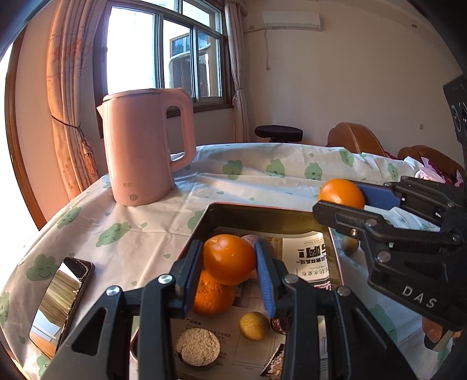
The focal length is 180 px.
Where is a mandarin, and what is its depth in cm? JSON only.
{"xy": [229, 257], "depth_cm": 10.4}
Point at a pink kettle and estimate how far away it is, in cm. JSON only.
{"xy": [140, 165], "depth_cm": 28.8}
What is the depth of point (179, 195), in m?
0.341
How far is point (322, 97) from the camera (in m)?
1.862
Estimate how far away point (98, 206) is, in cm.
29.0
